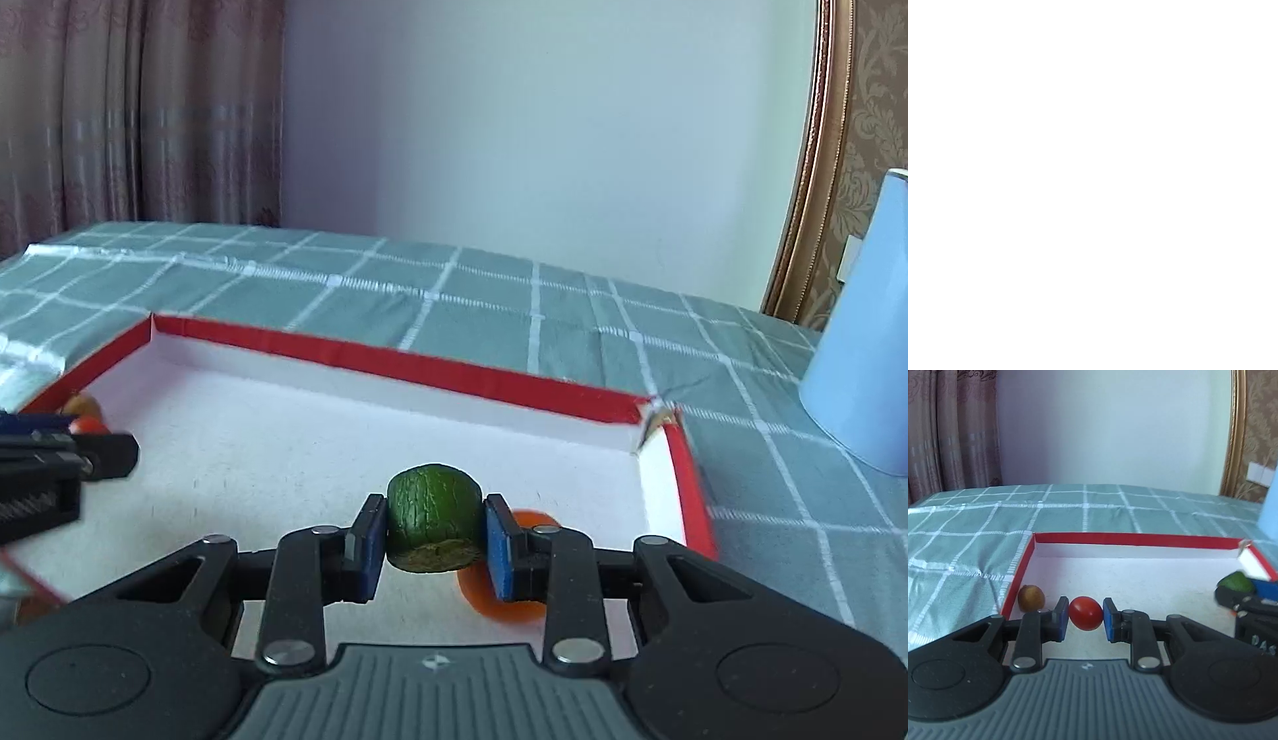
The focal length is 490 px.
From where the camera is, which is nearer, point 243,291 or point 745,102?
point 243,291

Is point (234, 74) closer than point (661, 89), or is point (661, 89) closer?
point (661, 89)

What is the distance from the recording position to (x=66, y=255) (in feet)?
1.511

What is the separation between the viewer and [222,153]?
3.486ft

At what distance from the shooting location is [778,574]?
7.66 inches

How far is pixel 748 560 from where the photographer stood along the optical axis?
0.202 m

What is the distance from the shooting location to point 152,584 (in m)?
0.068

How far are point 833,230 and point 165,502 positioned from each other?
1011 mm

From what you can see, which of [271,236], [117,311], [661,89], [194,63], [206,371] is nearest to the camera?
[206,371]

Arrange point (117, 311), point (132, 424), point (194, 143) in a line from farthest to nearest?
point (194, 143)
point (117, 311)
point (132, 424)

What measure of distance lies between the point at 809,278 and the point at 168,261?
0.998 metres

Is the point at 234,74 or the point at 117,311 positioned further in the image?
the point at 234,74

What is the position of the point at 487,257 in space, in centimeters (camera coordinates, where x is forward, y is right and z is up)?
(56.4, 3.9, 13.0)

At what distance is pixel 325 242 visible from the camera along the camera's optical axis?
0.554m

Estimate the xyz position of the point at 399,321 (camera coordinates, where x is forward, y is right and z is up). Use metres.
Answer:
(0.381, -0.043, 0.037)

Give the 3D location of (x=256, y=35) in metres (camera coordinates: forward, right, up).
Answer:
(0.994, -0.498, 0.876)

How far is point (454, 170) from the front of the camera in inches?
41.61

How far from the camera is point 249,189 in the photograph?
3.948ft

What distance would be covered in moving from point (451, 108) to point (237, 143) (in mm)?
563

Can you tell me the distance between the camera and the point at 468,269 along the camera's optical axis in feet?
1.677

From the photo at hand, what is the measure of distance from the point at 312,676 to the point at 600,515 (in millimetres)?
195

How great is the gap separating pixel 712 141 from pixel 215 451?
38.83 inches

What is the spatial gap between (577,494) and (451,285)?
27.6cm
